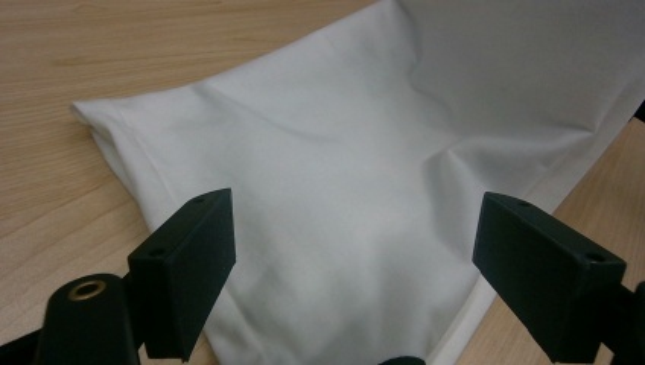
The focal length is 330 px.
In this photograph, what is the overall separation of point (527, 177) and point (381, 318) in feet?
0.48

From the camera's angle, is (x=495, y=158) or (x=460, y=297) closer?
(x=460, y=297)

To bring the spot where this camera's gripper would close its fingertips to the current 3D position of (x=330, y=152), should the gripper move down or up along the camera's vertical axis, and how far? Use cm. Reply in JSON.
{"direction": "up", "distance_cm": 2.5}

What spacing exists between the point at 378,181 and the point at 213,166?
0.287ft

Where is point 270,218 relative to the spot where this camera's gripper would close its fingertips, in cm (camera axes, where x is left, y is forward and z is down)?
(3.2, 2.8, 0.8)

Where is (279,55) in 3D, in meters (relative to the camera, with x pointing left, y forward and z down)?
(0.028, 0.216, -0.083)

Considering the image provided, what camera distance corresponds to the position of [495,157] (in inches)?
8.30

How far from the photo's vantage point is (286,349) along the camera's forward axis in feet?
0.38

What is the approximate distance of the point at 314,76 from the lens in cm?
22.1

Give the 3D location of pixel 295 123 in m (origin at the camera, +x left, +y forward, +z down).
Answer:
(0.016, 0.194, -0.035)

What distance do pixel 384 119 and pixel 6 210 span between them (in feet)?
0.65

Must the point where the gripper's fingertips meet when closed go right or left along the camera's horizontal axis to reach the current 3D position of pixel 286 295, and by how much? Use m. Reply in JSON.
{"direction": "left", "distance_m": 0.023}

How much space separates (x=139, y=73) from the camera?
0.20 meters

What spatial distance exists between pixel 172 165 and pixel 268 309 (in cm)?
7.4

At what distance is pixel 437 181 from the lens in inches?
7.66

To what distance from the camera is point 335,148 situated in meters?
0.19

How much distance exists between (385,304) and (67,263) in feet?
0.40

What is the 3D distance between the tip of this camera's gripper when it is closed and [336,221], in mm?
45

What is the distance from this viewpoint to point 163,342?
6.2cm

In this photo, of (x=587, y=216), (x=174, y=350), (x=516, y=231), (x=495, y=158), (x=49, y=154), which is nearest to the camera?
(x=174, y=350)

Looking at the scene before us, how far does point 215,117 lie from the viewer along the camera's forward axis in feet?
0.56

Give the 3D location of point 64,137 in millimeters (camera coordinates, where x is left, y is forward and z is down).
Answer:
(120, 152, -21)

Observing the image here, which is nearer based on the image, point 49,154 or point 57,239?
point 57,239

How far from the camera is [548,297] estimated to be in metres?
0.07

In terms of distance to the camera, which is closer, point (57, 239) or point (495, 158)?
point (57, 239)

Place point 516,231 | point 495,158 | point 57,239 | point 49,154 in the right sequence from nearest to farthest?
point 516,231, point 57,239, point 49,154, point 495,158

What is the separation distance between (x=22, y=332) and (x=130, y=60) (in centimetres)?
16.0
